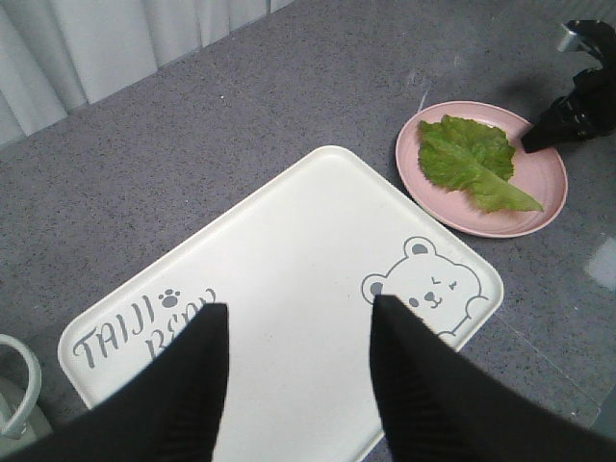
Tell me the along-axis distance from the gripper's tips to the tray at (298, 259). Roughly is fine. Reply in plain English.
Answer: Along the tool axis, the tray at (298, 259) sits beyond the tool tip by 0.35 m.
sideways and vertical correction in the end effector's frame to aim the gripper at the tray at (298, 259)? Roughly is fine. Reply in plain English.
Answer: The alignment correction needed for the tray at (298, 259) in the gripper's own frame is 0.01 m to the right and 0.16 m down.
